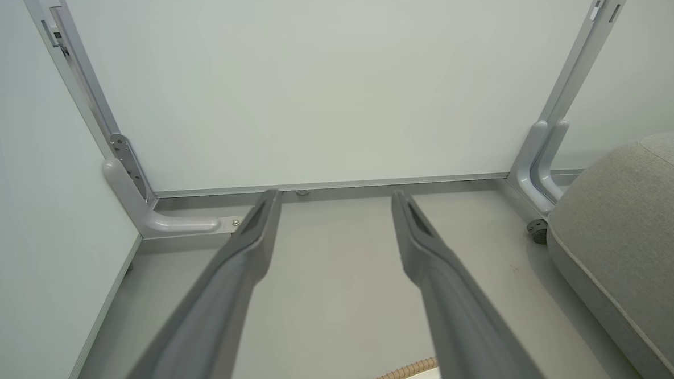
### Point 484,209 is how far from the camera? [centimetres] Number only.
81.4

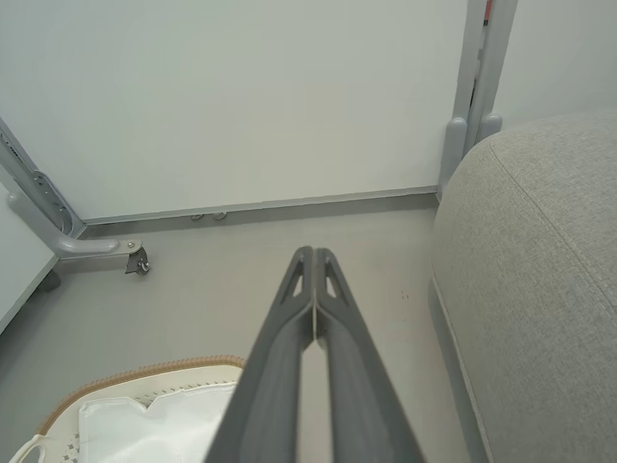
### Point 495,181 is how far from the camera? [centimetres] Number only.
34.9

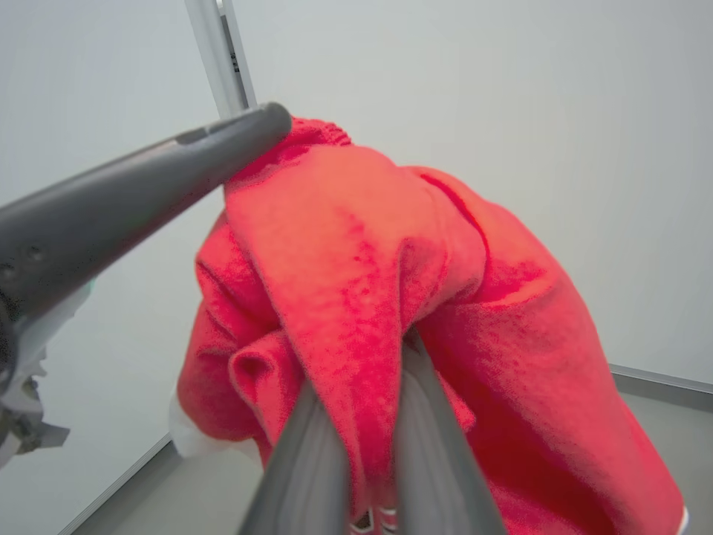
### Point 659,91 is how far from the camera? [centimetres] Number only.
46.5

